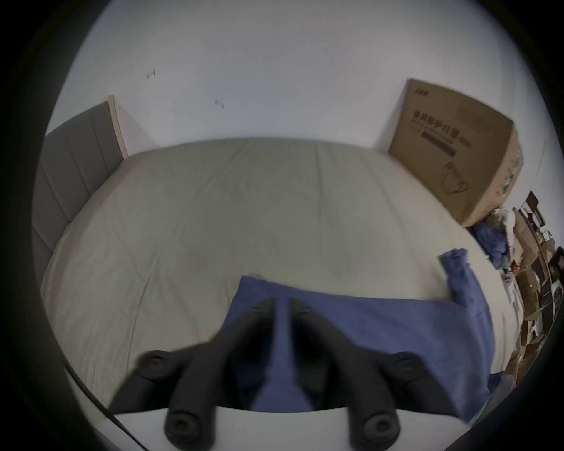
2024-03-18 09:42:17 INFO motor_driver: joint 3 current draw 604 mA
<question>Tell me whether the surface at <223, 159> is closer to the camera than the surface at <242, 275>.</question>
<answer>No.</answer>
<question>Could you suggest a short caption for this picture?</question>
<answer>Gripper above blue cloth on a bed</answer>
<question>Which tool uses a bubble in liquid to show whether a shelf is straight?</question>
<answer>A spirit level</answer>
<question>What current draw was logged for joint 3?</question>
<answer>The log gives a current draw of 604 mA for joint 3.</answer>
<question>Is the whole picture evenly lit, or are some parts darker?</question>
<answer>The middle is softly lit, while the edges and corners fade to black.</answer>
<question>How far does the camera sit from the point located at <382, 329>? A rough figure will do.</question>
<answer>18 cm.</answer>
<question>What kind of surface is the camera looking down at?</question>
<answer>It looks like a bed or mattress with a pale beige cover, set against a white wall.</answer>
